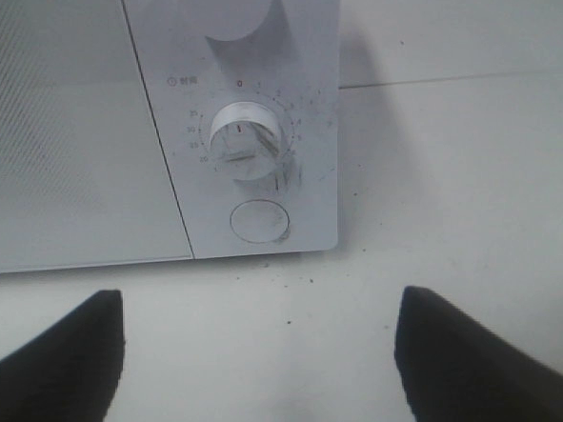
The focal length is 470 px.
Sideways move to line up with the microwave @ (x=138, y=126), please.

Around 6.0 cm left.

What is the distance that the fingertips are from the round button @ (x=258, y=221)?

It measures 16.7 cm.

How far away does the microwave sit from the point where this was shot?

Approximately 24.7 cm.

